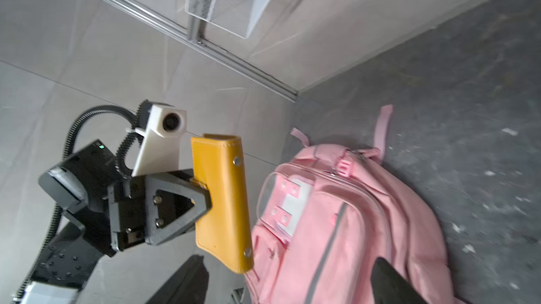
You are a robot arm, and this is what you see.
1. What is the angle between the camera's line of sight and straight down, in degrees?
69
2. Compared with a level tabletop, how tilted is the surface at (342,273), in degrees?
3
